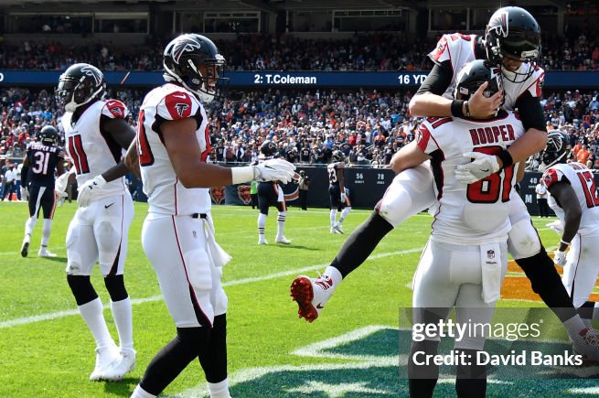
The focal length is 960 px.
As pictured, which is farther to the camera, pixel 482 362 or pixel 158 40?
pixel 158 40

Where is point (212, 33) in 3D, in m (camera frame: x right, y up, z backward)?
(-3.95, 7.52, -43.86)

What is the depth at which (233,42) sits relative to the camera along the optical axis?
1687 inches

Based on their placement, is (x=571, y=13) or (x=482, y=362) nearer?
(x=482, y=362)

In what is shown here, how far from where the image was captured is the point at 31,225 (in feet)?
46.9

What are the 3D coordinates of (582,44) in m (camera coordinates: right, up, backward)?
(10.95, 5.96, -37.11)

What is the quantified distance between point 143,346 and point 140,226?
13.1 metres

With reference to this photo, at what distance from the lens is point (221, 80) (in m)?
5.03

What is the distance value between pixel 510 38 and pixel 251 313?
16.0 ft

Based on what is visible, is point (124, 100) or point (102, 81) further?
point (124, 100)

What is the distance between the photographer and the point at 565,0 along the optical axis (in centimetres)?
3810

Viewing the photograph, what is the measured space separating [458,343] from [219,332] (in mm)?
1231

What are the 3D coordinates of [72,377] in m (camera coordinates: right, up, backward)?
(-1.45, -1.14, -6.10)

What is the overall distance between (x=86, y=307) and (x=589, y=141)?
28.6m

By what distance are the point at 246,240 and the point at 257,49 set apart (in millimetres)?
26034

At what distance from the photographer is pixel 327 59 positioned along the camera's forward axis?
133 feet

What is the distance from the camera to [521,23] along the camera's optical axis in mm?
4385

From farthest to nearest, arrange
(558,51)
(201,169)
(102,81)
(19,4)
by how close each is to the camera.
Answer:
(19,4) → (558,51) → (102,81) → (201,169)

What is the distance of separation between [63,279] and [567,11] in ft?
104

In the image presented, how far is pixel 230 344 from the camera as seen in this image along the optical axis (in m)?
7.27

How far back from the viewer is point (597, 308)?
24.5ft

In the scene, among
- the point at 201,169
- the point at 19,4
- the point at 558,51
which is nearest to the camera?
the point at 201,169

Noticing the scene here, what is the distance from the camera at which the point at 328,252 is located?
1521 centimetres
